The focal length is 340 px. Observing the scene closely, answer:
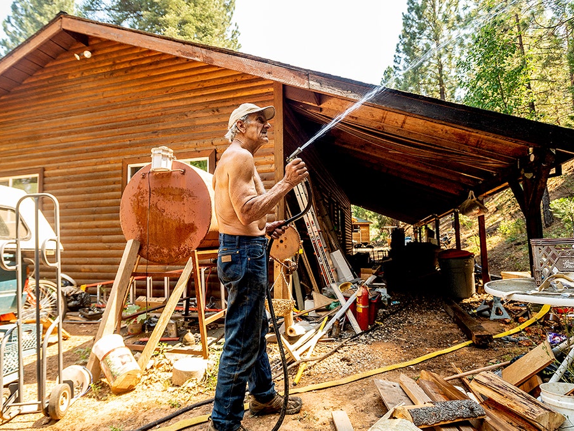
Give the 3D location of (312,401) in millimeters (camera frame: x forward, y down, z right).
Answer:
(2964, 1621, 214)

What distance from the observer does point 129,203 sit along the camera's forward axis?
3.88 metres

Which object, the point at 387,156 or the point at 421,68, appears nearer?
the point at 387,156

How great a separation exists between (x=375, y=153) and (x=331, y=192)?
3.59 metres

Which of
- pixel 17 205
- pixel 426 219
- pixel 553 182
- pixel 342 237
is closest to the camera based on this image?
pixel 17 205

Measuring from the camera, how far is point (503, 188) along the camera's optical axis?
23.6 ft

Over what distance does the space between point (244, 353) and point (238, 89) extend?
577 cm

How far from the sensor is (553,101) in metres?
18.5

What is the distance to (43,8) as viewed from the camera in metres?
24.3

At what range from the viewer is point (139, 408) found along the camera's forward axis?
9.52ft

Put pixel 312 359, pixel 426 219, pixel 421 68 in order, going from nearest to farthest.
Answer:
pixel 312 359, pixel 426 219, pixel 421 68

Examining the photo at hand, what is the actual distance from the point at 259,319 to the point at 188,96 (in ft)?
20.1

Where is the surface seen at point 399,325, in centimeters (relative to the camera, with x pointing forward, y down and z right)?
(554, 176, 177)

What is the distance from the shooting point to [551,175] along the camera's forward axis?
15.4ft

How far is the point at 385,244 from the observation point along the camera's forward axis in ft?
121

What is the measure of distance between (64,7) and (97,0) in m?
5.54

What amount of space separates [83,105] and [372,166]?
7.44m

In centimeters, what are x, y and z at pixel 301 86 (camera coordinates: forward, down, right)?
(553, -210, 22)

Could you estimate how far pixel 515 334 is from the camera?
16.1 feet

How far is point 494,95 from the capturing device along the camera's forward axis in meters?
14.5

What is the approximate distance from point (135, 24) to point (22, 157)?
1699cm

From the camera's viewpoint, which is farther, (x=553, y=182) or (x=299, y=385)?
(x=553, y=182)
